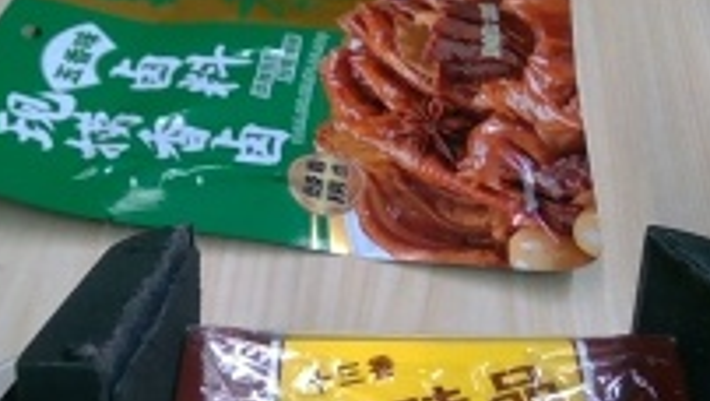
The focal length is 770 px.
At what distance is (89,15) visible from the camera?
0.310 m

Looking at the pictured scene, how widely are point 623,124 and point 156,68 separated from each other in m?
0.184

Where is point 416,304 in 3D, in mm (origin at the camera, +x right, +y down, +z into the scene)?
(20, 34, 245)

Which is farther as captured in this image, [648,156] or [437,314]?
[648,156]

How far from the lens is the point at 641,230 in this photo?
0.885 ft

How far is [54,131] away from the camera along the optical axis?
0.267m

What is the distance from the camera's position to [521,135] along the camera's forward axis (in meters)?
0.283

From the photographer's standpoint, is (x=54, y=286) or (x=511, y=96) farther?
(x=511, y=96)

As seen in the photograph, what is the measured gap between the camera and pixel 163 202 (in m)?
0.252

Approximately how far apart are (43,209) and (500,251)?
5.92 inches

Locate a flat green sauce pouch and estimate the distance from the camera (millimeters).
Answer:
(275, 103), 282 millimeters

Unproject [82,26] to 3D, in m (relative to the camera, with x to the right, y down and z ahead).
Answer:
(-0.108, -0.069, 0.305)

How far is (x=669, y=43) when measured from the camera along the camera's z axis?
337 mm

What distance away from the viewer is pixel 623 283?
10.06 inches

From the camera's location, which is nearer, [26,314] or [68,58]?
[26,314]

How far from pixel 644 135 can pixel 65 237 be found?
0.219 metres

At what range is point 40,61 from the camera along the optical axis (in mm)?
288
